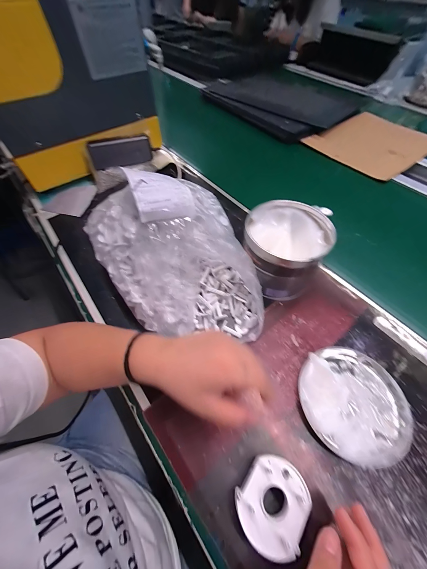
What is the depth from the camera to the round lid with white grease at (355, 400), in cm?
27.9
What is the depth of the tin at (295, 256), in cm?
36.5
